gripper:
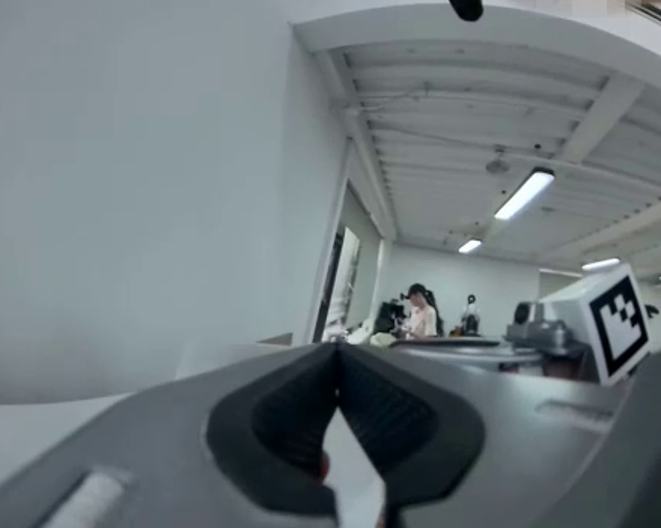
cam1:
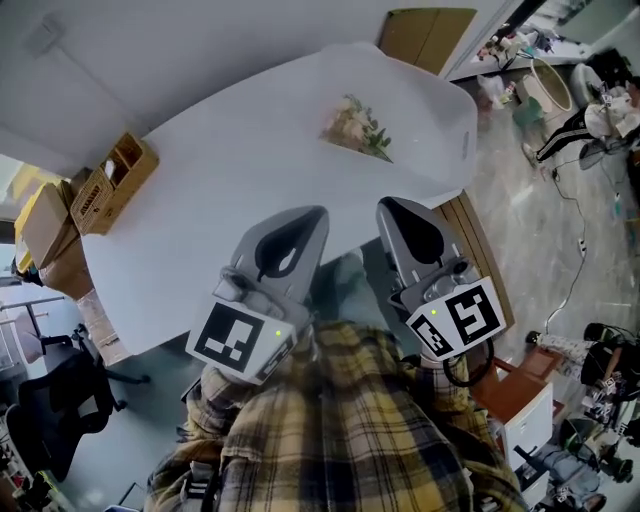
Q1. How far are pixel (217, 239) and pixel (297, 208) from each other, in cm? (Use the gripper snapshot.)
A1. approx. 63 cm

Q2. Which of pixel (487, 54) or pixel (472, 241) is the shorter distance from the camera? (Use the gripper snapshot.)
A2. pixel (487, 54)

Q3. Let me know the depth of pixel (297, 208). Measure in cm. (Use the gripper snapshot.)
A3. approx. 137 cm

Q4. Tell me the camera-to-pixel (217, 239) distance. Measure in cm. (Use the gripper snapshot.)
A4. approx. 85 cm

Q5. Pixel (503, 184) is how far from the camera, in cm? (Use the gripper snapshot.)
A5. approx. 229 cm

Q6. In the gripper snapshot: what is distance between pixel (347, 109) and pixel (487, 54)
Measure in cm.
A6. approx. 106 cm

